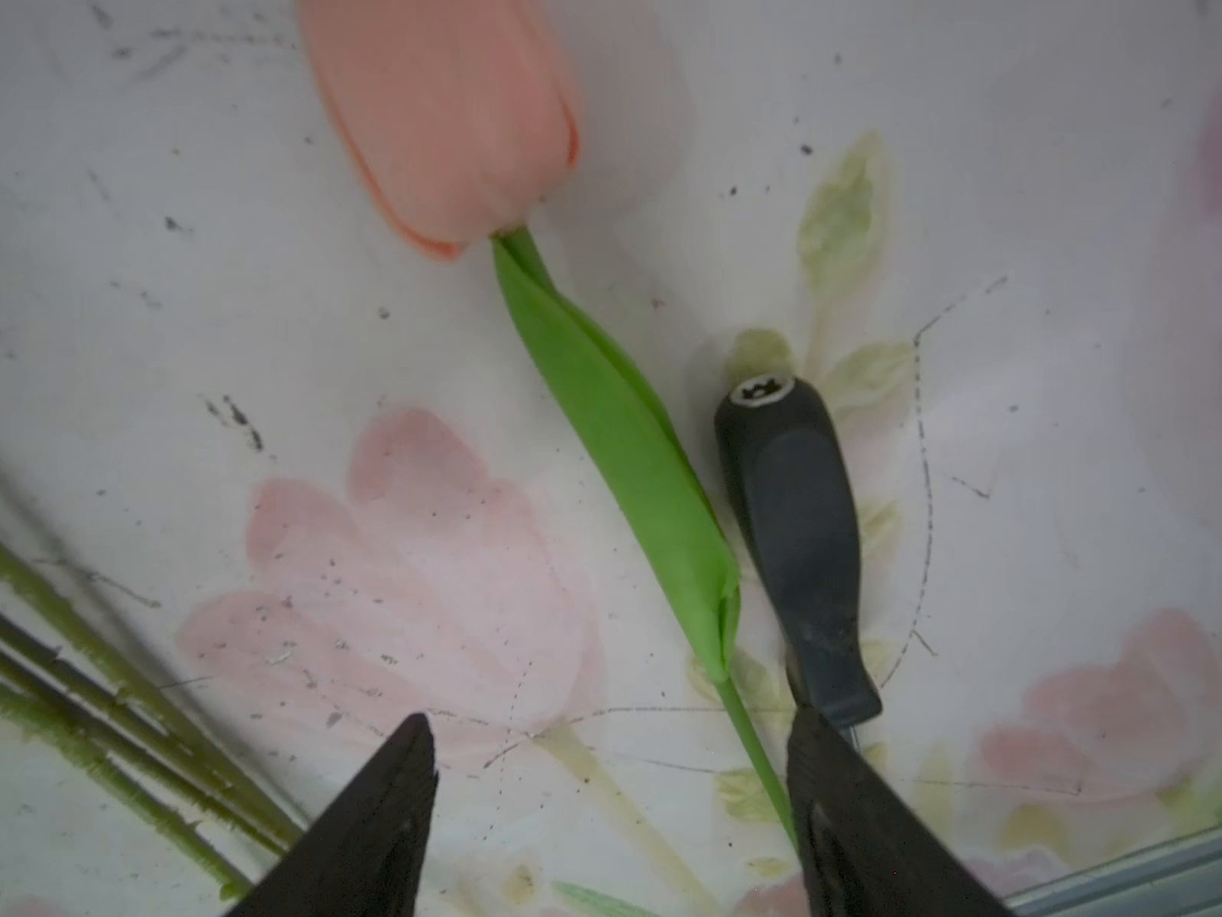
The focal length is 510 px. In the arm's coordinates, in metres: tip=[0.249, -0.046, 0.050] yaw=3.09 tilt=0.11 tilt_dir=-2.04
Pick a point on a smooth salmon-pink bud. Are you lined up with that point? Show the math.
Smooth salmon-pink bud: at (446, 81)
Where the gripper would land: (601, 594)
Offset right in the picture: about -0.020 m
Offset up in the picture: about 0.099 m
Picture right, in the arm's axes = (cos(yaw), sin(yaw)) = (cos(3.09), sin(3.09)) = (-0.999, 0.052)
Picture up, in the arm's axes = (-sin(yaw), cos(yaw)) = (-0.052, -0.999)
Move = offset right * picture right + offset up * picture up = -0.020 * (-0.999, 0.052) + 0.099 * (-0.052, -0.999) = (0.015, -0.100) m
Target = tip + move = (0.249, -0.046) + (0.015, -0.100) = (0.264, -0.146) m
Distance to move = sqrt(0.015^2 + (-0.100)^2) = 0.101 m
Lined up (within 0.02 m)? 0.101 >= 0.02, so no
